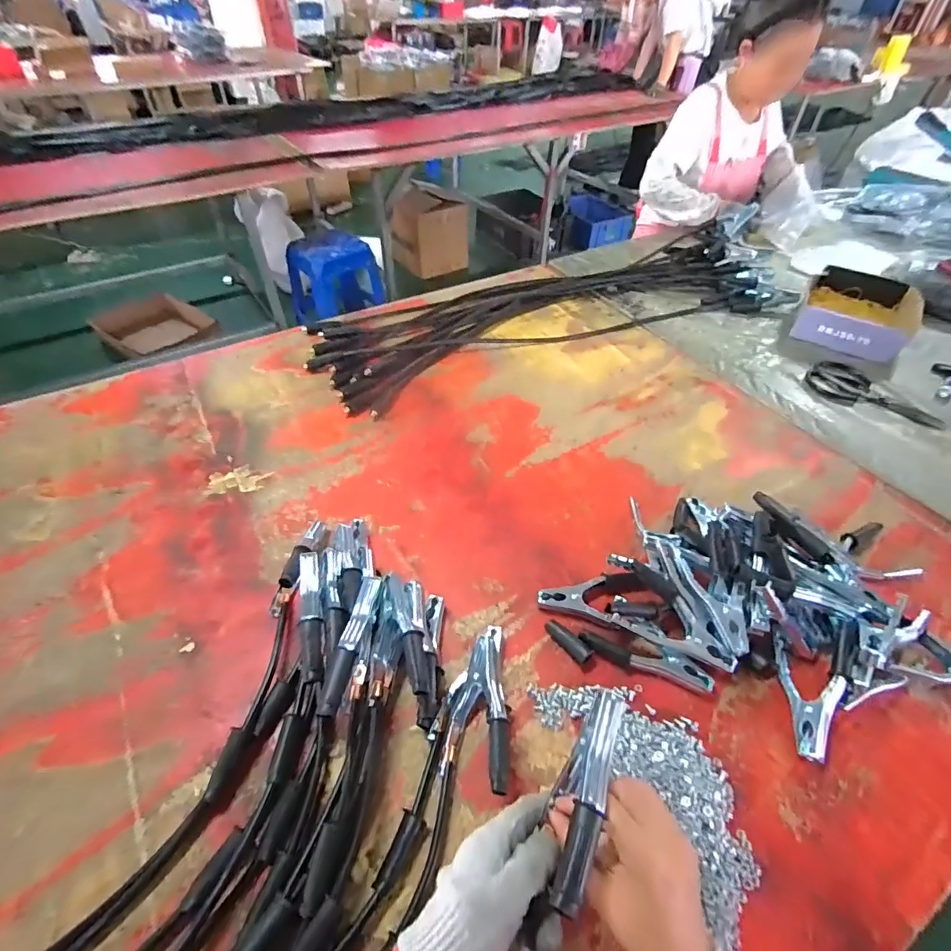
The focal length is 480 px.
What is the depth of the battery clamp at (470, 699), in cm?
50.2
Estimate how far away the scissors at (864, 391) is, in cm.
91.1
